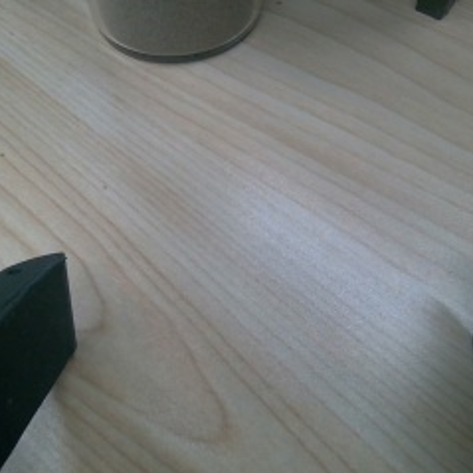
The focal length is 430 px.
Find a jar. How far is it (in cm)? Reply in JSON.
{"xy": [177, 24], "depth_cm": 9.3}
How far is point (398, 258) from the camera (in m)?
0.079
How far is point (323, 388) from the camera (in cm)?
6.9
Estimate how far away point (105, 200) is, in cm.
8.4
